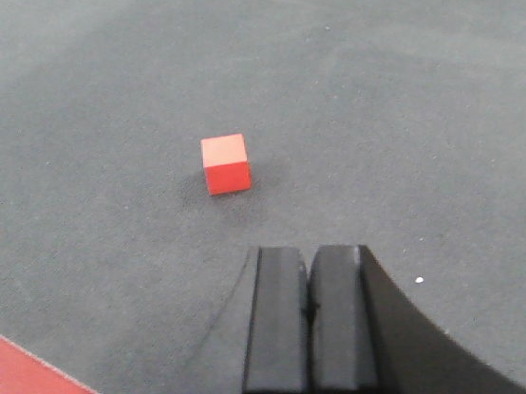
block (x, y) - (226, 164)
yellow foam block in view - no
